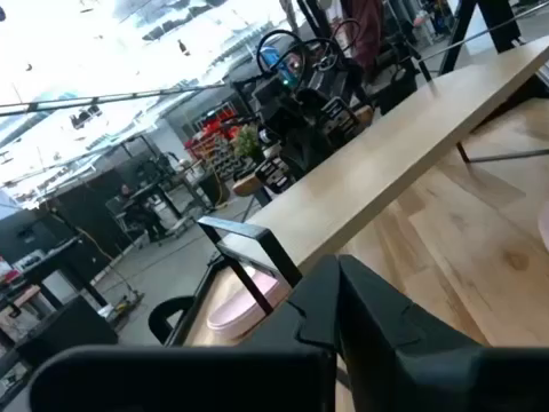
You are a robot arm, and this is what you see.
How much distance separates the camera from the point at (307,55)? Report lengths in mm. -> It's 610 mm away.
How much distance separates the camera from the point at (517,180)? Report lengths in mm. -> It's 455 mm away.
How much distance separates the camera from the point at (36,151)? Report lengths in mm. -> It's 4333 mm away.
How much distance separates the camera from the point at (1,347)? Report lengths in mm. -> It's 3294 mm away.
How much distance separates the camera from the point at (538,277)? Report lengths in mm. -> It's 305 mm away.
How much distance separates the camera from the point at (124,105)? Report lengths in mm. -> It's 4628 mm away.
